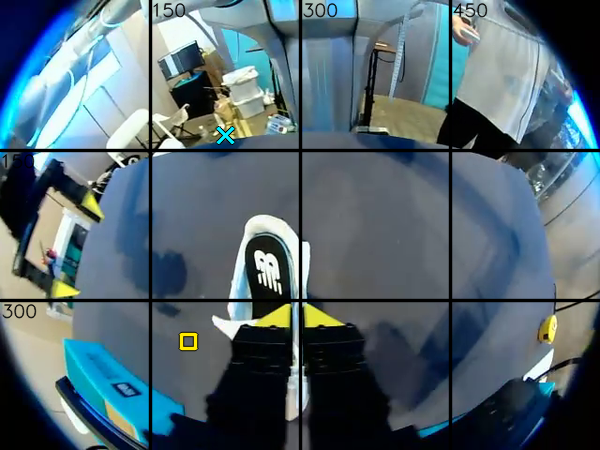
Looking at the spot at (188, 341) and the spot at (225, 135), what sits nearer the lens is the spot at (188, 341).
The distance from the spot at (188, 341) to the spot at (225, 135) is 75 inches.
